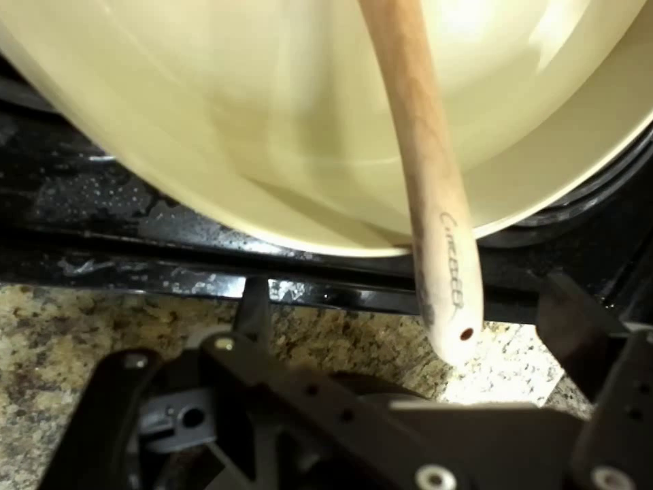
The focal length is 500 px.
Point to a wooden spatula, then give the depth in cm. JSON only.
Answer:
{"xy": [424, 149], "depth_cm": 15.0}

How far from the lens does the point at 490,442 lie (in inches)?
3.46

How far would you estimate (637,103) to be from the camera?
209 mm

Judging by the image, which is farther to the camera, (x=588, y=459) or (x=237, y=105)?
(x=237, y=105)

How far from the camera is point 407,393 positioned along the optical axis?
36.3 centimetres

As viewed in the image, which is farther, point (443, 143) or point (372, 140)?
point (372, 140)

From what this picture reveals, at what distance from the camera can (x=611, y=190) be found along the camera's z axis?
0.313m

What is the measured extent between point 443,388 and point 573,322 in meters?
0.337

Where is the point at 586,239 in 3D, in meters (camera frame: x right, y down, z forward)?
(0.178, -0.003, 0.347)

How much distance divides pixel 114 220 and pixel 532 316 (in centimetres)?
27.7

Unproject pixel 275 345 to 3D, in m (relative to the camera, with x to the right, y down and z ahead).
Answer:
(-0.035, 0.069, 0.340)

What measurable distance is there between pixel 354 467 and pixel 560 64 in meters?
0.213

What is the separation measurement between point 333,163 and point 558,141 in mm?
100

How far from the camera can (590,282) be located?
0.375 metres

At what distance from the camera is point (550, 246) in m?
0.333

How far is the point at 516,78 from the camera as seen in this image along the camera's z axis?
222 mm

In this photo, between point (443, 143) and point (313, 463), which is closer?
point (313, 463)

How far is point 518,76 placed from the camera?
0.222 metres
